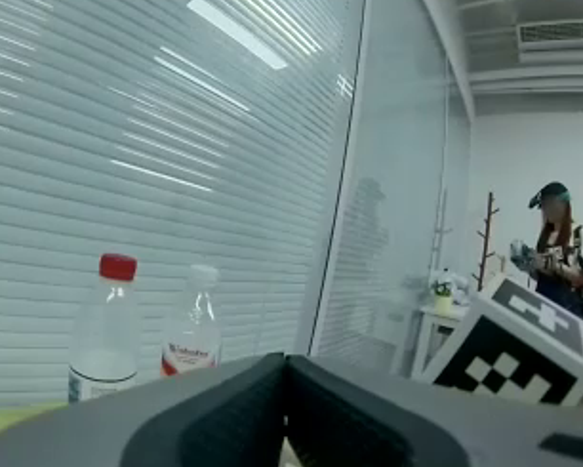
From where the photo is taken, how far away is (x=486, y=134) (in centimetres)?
238.9

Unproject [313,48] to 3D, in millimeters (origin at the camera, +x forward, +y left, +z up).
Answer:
(622, -56, 451)

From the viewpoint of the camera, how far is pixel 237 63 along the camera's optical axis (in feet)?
1.559

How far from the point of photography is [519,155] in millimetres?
2224

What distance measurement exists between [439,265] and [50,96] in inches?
77.90

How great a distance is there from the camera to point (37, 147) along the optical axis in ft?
0.918

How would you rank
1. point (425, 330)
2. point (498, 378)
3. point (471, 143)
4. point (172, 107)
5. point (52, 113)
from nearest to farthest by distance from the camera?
point (498, 378)
point (52, 113)
point (172, 107)
point (425, 330)
point (471, 143)

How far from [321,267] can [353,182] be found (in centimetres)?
26.4

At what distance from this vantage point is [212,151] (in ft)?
1.548

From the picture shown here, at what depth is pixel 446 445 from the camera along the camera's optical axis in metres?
0.050

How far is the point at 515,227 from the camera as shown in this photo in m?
2.189

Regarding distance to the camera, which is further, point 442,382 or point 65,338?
point 65,338

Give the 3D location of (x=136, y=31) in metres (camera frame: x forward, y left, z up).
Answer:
(0.336, 0.230, 0.299)

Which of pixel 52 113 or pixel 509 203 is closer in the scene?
pixel 52 113

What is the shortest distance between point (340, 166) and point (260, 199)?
29.3cm

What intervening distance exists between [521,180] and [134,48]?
297.9 centimetres

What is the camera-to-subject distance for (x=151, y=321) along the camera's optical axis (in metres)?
0.432

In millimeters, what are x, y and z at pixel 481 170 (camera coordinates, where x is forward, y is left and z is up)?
(2373, -1769, 564)

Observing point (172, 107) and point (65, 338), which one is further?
point (172, 107)

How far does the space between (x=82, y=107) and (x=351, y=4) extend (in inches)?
32.21

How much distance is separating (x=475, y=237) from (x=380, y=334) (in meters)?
1.801

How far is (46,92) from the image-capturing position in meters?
0.272

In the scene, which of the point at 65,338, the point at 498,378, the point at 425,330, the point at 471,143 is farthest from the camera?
the point at 471,143
